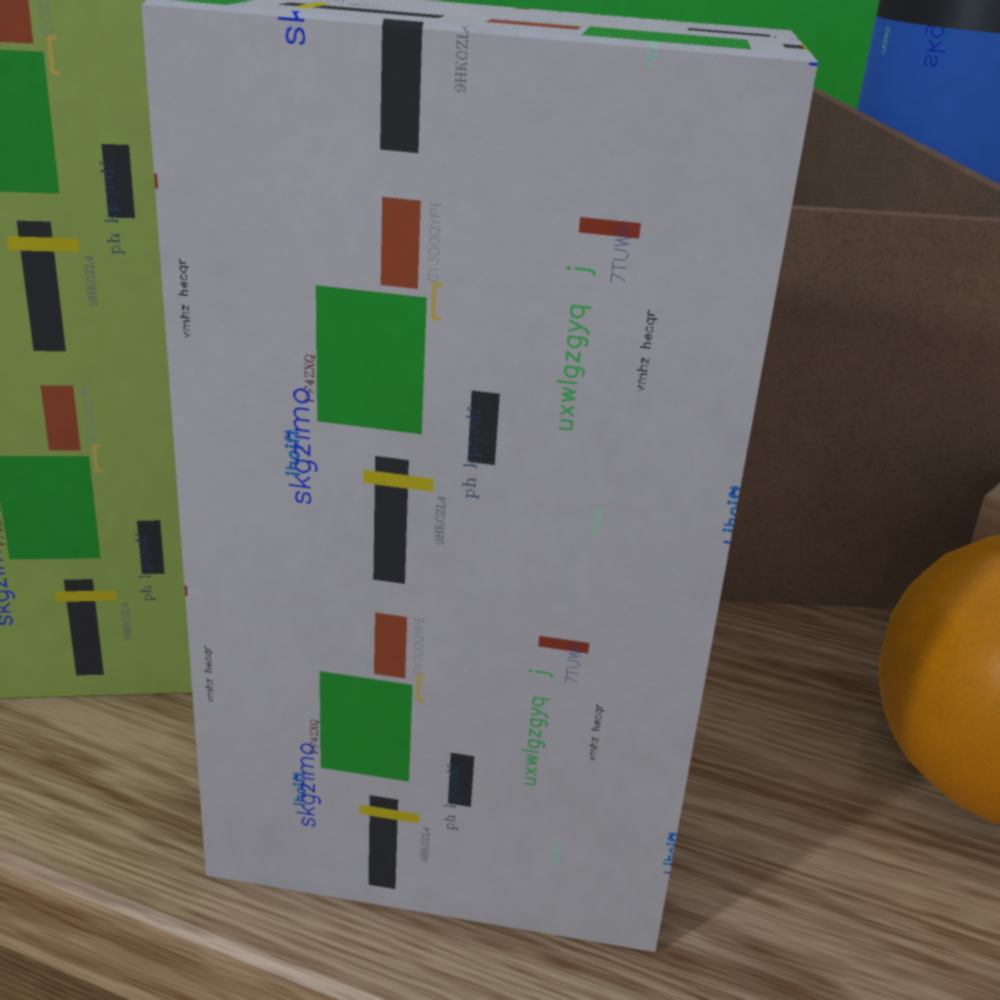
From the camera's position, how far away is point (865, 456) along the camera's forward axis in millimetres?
326

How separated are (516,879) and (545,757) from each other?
0.032 meters

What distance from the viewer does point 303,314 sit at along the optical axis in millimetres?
177

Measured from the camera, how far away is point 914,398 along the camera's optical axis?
31.8 cm

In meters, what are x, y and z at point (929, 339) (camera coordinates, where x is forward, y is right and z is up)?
(0.310, 0.118, 0.044)

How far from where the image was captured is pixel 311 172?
6.57 inches

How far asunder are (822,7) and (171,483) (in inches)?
44.25

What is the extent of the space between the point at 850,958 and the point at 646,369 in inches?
5.34

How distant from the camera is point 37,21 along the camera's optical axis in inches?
8.47

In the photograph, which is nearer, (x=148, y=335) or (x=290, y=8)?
(x=290, y=8)

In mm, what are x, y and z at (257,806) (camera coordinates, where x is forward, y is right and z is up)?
(226, -48, -61)

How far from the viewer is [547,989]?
0.717 feet

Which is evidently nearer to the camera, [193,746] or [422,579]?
[422,579]

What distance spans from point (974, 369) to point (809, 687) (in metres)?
0.099

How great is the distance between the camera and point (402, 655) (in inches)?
8.03

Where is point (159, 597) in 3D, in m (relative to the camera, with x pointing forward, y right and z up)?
(0.277, -0.083, -0.024)

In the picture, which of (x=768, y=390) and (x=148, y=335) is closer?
(x=148, y=335)

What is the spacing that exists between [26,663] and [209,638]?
97mm

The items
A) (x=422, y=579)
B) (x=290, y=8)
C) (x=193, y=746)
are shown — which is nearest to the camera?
(x=290, y=8)

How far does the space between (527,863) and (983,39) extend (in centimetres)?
36.1

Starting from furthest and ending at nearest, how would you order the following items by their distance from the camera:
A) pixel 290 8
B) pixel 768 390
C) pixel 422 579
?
pixel 768 390 > pixel 422 579 > pixel 290 8

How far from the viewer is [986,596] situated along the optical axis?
0.246m

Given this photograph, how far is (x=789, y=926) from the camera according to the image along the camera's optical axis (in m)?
0.236
